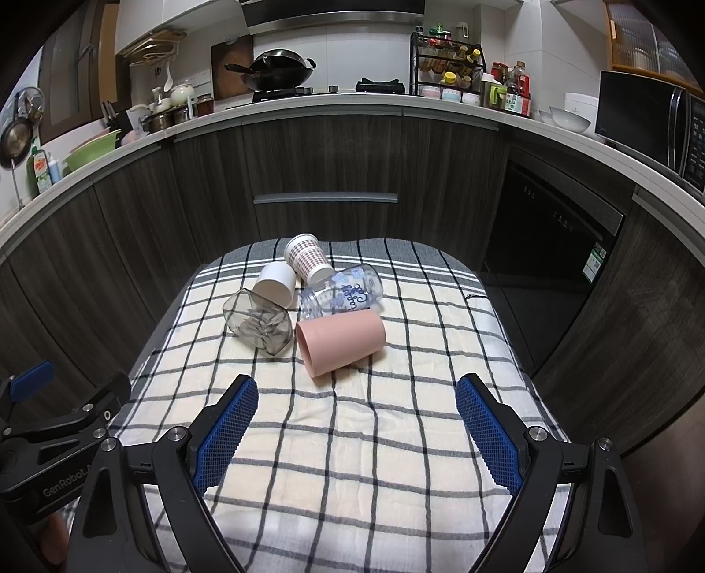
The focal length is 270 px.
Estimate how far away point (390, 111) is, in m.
0.772
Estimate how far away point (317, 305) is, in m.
0.392
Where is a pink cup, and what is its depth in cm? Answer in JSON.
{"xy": [340, 342], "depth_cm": 33.0}
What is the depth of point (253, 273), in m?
0.534
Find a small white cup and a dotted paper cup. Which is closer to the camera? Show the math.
Small white cup: at (276, 284), depth ≈ 41.7 cm
Dotted paper cup: at (308, 259), depth ≈ 47.0 cm
Compare the depths: 41.7 < 47.0
Answer: small white cup
